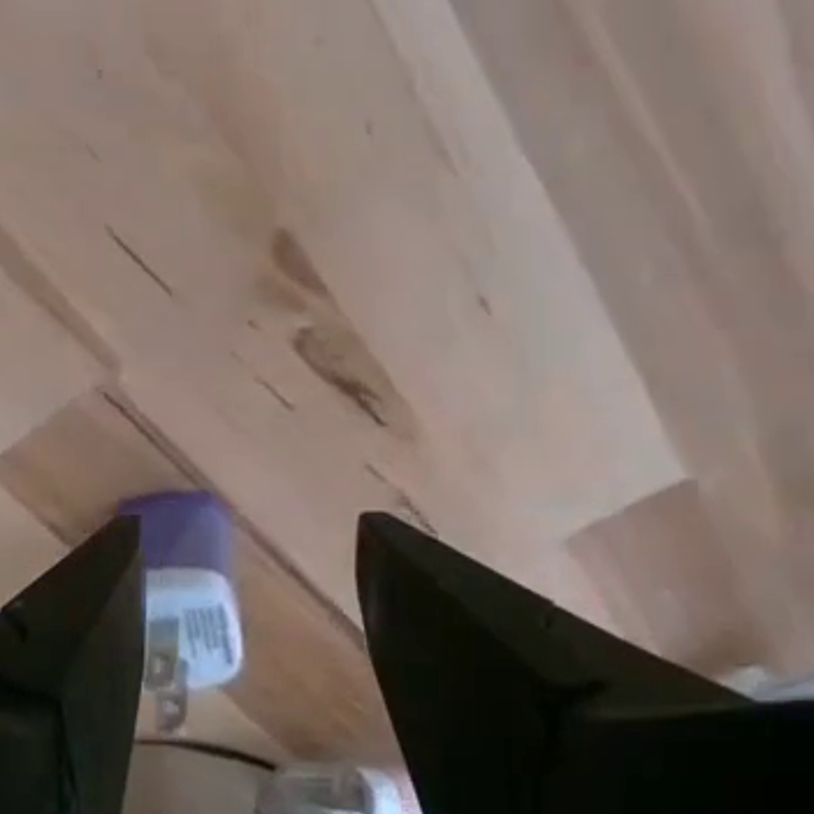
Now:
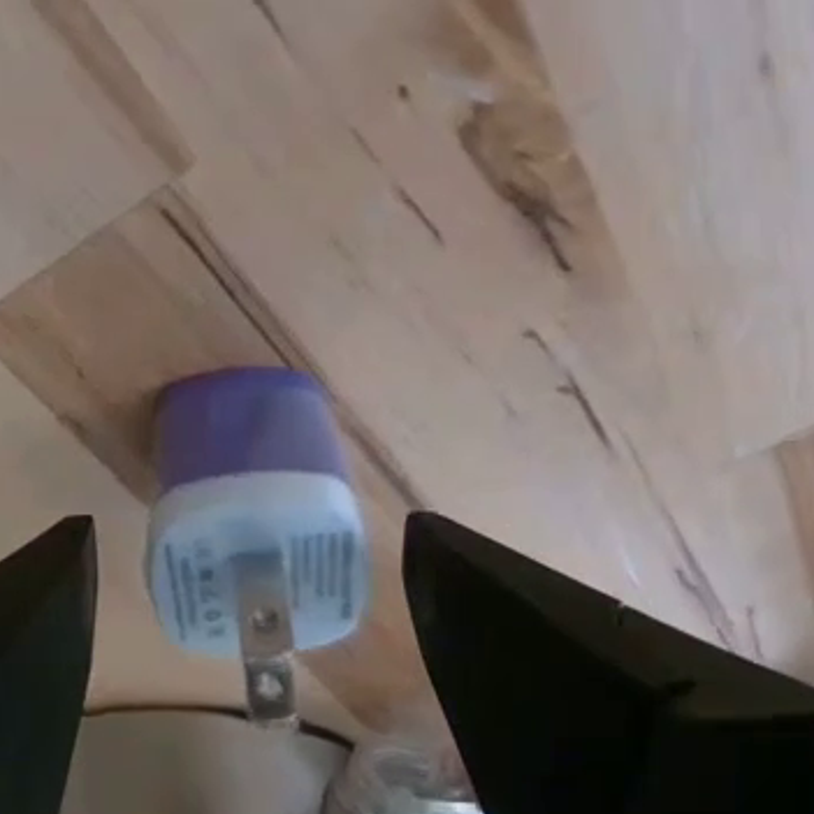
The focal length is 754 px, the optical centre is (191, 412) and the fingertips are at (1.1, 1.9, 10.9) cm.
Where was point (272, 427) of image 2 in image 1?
[186, 532]
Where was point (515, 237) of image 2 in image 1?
[342, 406]
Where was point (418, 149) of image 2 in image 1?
[268, 355]
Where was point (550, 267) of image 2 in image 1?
[371, 424]
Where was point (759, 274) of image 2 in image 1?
[513, 424]
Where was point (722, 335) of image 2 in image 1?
[499, 463]
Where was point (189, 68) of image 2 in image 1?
[114, 313]
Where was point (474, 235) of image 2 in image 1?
[313, 405]
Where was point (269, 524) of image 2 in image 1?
[176, 599]
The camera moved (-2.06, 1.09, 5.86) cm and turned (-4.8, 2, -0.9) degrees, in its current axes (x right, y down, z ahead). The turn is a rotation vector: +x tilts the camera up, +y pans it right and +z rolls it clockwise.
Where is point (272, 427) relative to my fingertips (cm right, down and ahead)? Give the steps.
In image 1: (186, 532)
Lens distortion: small
Without the rotation = (186, 532) rotated by (4.8, -2, 0.9) degrees = (158, 468)
Shift in x = 158 - 272 = -114 px
Pixels from centre = 158 - 191 = -33 px
Depth = (focal length · move right - pixels from centre · move ahead) / shift = (754 · (-2.06) - (-33) · 5.86) / (-114) = (-1553.24 - (-193.38)) / (-114) = -1359.86 / (-114) = 11.9 cm
Right of the camera = (x - centre x) · depth / focal length = (272 - 191) · 11.9 / 754 = 1.3 cm
Down from the camera = (y - centre y) · depth / focal length = (427 - 412) · 11.9 / 754 = 0.2 cm
Offset = (right, down, depth) - fingertips = (1.3, 0.2, 11.9) - (1.1, 1.9, 10.9) = (0.2, -1.7, 1.0) cm
Would the fingertips close on that exact spot? maybe
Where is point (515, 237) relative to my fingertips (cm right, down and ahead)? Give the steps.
In image 1: (342, 406)
Lens distortion: small
Without the rotation = (342, 406) rotated by (4.8, -2, 0.9) degrees = (316, 345)
Shift in x = 316 - 515 = -199 px
Pixels from centre = 316 - 191 = 125 px
Depth = (focal length · move right - pixels from centre · move ahead) / shift = (754 · (-2.06) - 125 · 5.86) / (-199) = (-1553.24 - 732.5) / (-199) = -2285.74 / (-199) = 11.5 cm
Right of the camera = (x - centre x) · depth / focal length = (515 - 191) · 11.5 / 754 = 4.9 cm
Down from the camera = (y - centre y) · depth / focal length = (237 - 412) · 11.5 / 754 = -2.7 cm
Offset = (right, down, depth) - fingertips = (4.9, -2.7, 11.5) - (1.1, 1.9, 10.9) = (3.8, -4.6, 0.6) cm
Would the fingertips close on that exact spot? no
